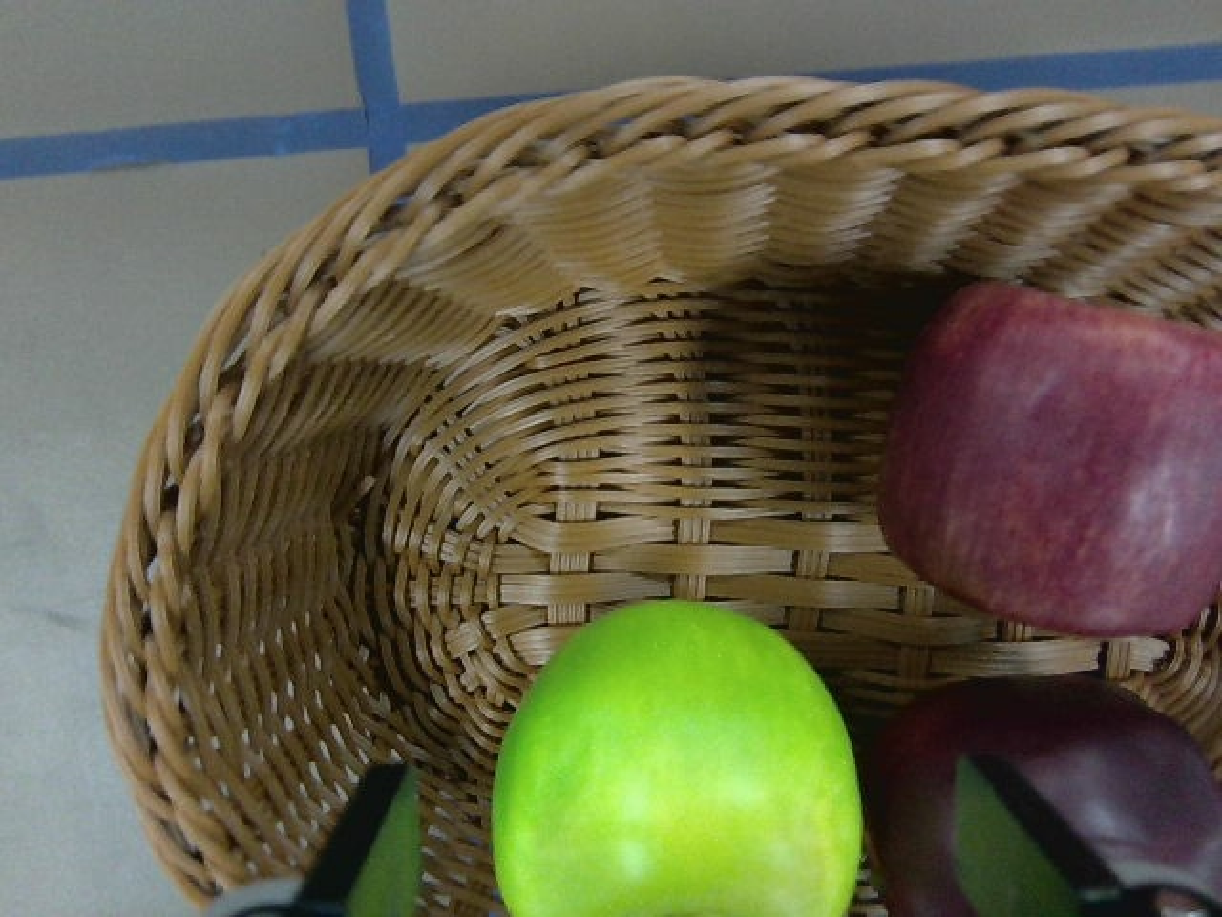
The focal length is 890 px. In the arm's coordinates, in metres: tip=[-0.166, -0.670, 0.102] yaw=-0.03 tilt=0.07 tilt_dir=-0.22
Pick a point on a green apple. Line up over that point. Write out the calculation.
Green apple: pixel (676, 772)
Going straight down, the gripper lands at: (671, 747)
Offset right in the image ≈ 0.001 m
Offset up in the image ≈ -0.005 m
Image right, in the arm's axes = (cos(yaw), sin(yaw)) = (cos(-0.03), sin(-0.03)) = (1.000, -0.030)
Image up, in the arm's axes = (-sin(yaw), cos(yaw)) = (0.030, 1.000)
Move = offset right · image right + offset up · image up = 0.001 · (1.000, -0.030) + (-0.005) · (0.030, 1.000) = (0.001, -0.005) m
Goal = tip + move = (-0.166, -0.670) + (0.001, -0.005) = (-0.165, -0.675) m
Distance to move = √(0.001² + (-0.005)²) = 0.005 m
Lined up already (within 0.02 m)? 0.005 < 0.02, so yes
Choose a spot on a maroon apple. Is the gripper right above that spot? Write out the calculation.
Maroon apple: pixel (1051, 488)
Going straight down, the gripper lands at: (671, 747)
Offset right in the image ≈ 0.078 m
Offset up in the image ≈ 0.047 m
Image right, in the arm's axes = (cos(yaw), sin(yaw)) = (cos(-0.03), sin(-0.03)) = (1.000, -0.030)
Image up, in the arm's axes = (-sin(yaw), cos(yaw)) = (0.030, 1.000)
Move = offset right · image right + offset up · image up = 0.078 · (1.000, -0.030) + 0.047 · (0.030, 1.000) = (0.079, 0.045) m
Goal = tip + move = (-0.166, -0.670) + (0.079, 0.045) = (-0.087, -0.625) m
Distance to move = √(0.079² + 0.045²) = 0.091 m
Lined up (within 0.02 m)? 0.091 ≥ 0.02, so no
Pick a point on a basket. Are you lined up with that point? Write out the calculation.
Basket: pixel (569, 373)
Going straight down, the gripper lands at: (671, 747)
Offset right in the image ≈ -0.017 m
Offset up in the image ≈ 0.071 m
Image right, in the arm's axes = (cos(yaw), sin(yaw)) = (cos(-0.03), sin(-0.03)) = (1.000, -0.030)
Image up, in the arm's axes = (-sin(yaw), cos(yaw)) = (0.030, 1.000)
Move = offset right · image right + offset up · image up = -0.017 · (1.000, -0.030) + 0.071 · (0.030, 1.000) = (-0.015, 0.072) m
Goal = tip + move = (-0.166, -0.670) + (-0.015, 0.072) = (-0.181, -0.598) m
Distance to move = √((-0.015)² + 0.072²) = 0.074 m
Lined up (within 0.02 m)? 0.074 ≥ 0.02, so no
